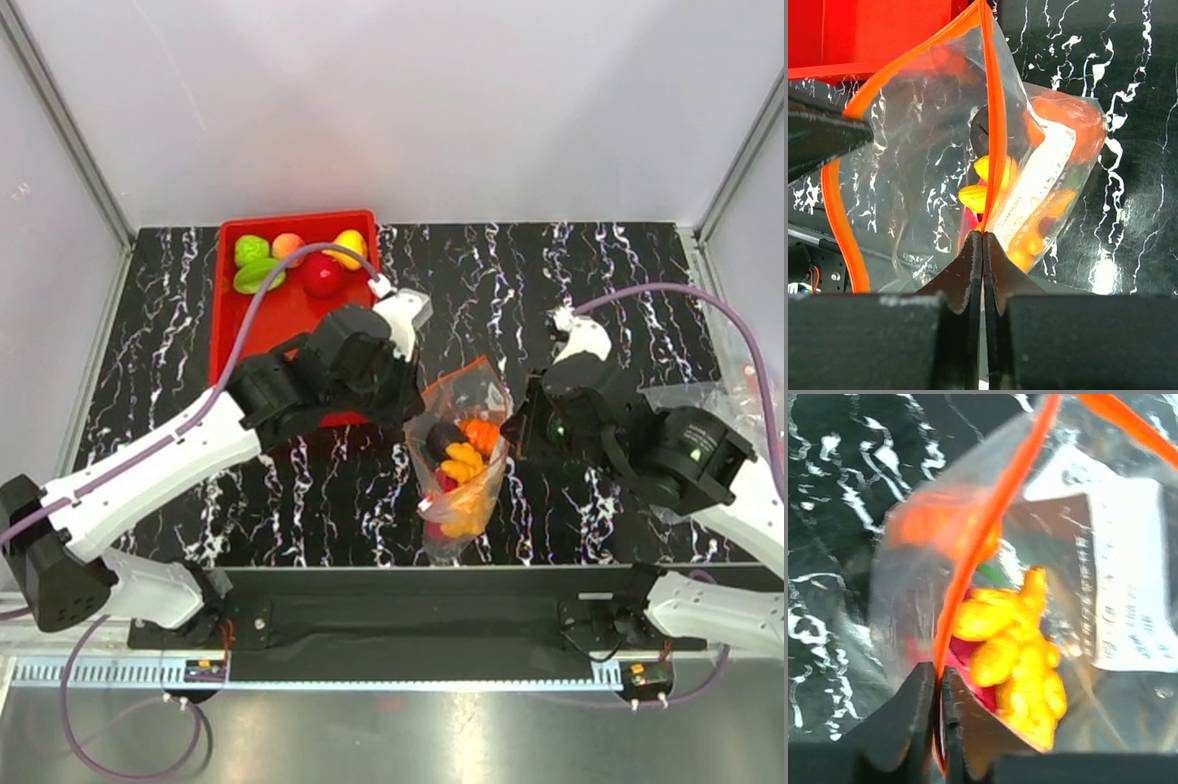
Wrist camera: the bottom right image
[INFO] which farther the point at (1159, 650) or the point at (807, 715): The point at (807, 715)
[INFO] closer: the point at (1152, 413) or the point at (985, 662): The point at (985, 662)
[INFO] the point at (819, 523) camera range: 34.7 centimeters
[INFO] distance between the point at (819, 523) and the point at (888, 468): 7.6 centimeters
